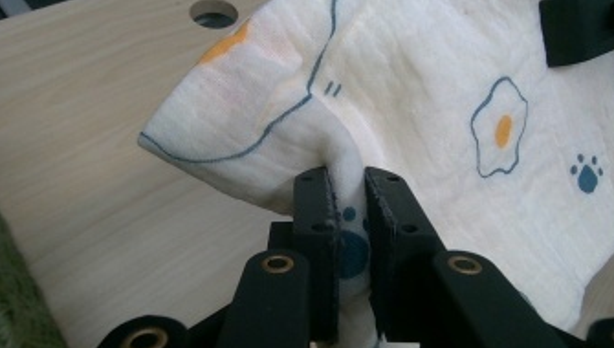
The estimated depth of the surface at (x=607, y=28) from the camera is 12.8 cm.
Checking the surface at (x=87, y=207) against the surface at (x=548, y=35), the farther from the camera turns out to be the surface at (x=87, y=207).
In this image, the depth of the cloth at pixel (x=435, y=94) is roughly 11.0 cm.
